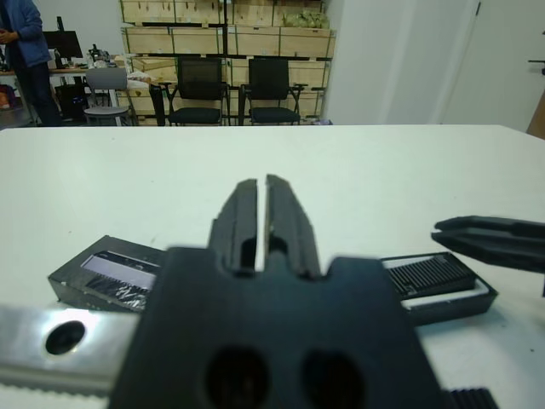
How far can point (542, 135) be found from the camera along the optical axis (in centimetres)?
162.7

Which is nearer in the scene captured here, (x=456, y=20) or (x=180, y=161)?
(x=180, y=161)

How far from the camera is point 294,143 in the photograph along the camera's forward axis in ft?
1.721

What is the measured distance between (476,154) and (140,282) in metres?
0.633

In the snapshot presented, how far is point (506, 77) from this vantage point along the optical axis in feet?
6.194

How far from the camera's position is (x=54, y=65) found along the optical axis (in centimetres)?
287.8

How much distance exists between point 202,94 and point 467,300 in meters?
2.506

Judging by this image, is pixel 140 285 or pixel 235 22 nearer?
pixel 140 285

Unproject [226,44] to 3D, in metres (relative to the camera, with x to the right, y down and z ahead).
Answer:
(-0.321, -1.591, 2.470)

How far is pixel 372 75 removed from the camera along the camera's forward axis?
2427mm

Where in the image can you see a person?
(21, 43)

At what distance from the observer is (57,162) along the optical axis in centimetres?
42.3

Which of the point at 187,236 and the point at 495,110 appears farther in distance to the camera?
the point at 495,110

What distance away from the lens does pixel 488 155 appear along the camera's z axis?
0.497m

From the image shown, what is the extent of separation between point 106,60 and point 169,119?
60.40 inches

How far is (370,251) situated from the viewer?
255mm

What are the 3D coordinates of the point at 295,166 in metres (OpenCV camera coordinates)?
(0.061, -0.068, 0.431)

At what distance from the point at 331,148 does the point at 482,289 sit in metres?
0.374
